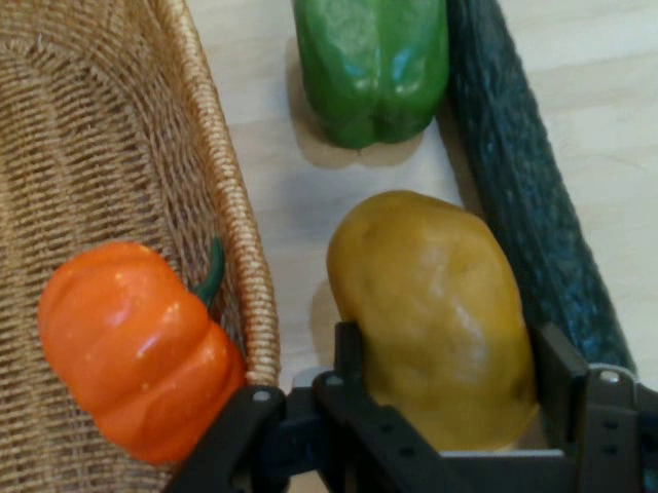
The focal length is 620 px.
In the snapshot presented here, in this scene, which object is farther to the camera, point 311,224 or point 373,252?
point 311,224

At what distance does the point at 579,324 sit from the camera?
234 millimetres

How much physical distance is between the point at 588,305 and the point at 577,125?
107 mm

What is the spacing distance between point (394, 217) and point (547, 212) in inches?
3.97

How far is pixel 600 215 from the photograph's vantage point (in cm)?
28.9

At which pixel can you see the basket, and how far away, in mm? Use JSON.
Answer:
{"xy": [242, 235], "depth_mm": 220}

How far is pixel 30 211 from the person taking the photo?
303mm

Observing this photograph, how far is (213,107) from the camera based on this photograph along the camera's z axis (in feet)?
0.777

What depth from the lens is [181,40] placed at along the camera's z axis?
0.246 m

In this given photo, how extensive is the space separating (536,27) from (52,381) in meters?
0.291

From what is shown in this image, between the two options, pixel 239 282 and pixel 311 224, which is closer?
pixel 239 282

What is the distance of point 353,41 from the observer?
26.3 cm

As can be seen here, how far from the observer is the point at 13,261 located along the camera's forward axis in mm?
297

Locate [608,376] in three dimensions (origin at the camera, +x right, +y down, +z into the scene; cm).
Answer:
(6.2, 2.9, 14.0)

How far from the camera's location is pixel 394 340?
16.9cm

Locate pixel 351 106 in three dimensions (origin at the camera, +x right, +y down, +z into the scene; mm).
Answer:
(9, -60, 267)

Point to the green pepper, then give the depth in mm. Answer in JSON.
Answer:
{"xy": [372, 65], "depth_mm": 263}

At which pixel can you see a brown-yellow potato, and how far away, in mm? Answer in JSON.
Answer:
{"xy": [432, 314], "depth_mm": 167}

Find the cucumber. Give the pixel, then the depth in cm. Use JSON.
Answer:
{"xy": [528, 194], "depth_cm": 26.0}

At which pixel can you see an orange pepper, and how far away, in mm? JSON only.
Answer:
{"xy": [135, 345], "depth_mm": 201}

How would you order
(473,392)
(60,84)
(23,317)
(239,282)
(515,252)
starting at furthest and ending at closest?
(60,84) → (23,317) → (515,252) → (239,282) → (473,392)

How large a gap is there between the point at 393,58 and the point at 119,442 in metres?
0.183
